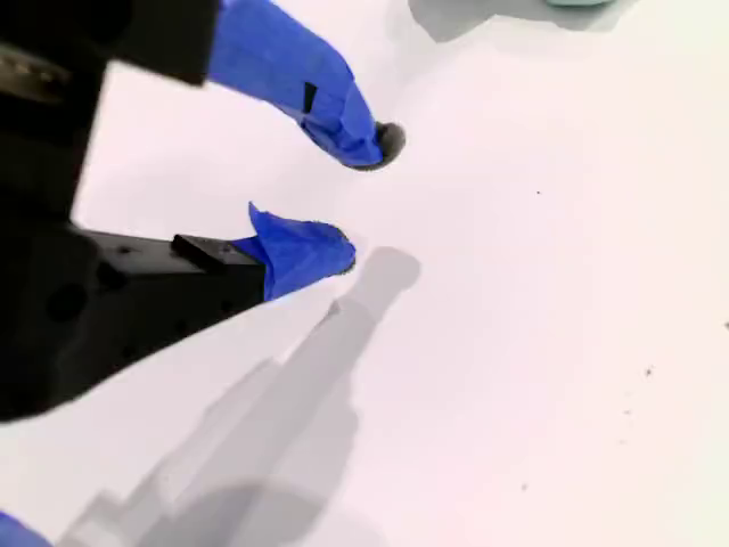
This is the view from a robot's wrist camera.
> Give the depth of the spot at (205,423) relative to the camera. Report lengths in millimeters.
I'd estimate 149 mm.
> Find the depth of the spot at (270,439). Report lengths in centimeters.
Around 13.9 cm.
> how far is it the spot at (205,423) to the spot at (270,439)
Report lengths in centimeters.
About 2.6 cm apart.
